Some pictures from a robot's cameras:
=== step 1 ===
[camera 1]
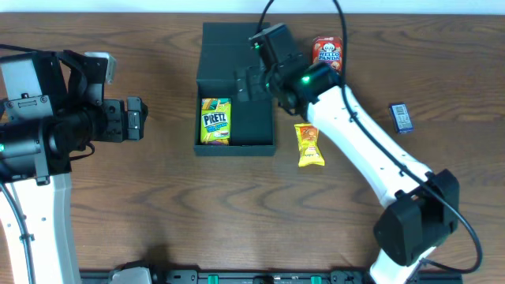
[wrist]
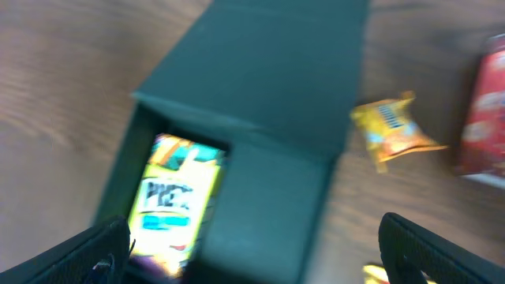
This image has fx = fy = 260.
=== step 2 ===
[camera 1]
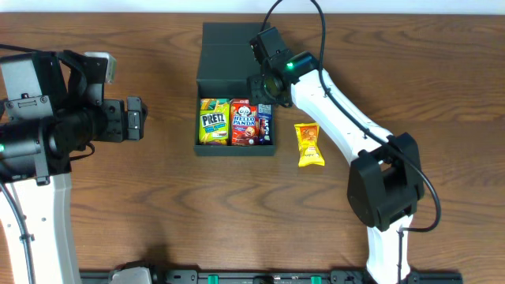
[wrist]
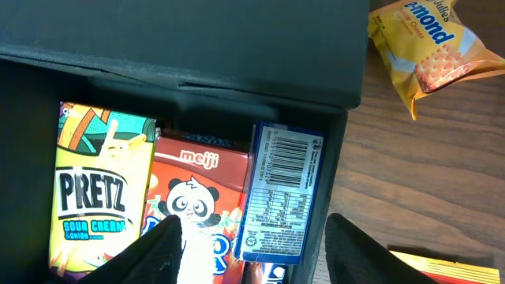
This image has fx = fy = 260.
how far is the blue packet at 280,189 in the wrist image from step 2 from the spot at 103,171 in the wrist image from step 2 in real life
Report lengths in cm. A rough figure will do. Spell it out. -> Thirteen centimetres
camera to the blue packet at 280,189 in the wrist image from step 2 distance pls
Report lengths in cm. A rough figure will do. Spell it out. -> Fourteen centimetres
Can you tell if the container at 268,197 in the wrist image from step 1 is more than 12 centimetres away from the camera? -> Yes
